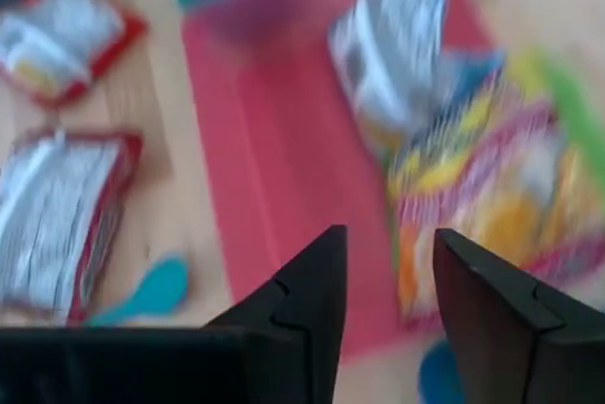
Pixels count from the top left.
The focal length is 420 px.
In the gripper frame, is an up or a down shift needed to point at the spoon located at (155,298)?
down
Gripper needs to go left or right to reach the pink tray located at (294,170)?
left
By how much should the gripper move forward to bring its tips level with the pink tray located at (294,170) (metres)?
about 0.198 m
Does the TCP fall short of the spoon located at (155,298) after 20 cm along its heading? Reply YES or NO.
NO
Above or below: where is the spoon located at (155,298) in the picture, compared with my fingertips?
below
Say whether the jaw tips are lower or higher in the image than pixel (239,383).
higher
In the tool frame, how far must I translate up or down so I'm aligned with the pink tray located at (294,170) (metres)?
down 0.052 m
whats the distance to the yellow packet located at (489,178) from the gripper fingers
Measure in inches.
about 4.2 in
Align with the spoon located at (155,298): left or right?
left
